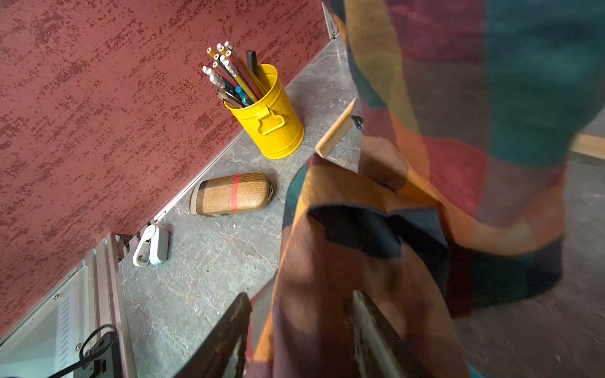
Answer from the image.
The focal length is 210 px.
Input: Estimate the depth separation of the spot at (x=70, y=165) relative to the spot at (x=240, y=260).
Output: 2.1 inches
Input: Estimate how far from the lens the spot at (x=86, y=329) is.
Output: 14.3 inches
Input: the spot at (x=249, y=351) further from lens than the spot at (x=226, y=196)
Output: no
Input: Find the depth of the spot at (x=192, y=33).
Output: 15.5 inches
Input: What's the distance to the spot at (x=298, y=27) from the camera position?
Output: 20.4 inches
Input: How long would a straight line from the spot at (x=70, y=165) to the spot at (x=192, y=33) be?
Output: 12.2 inches
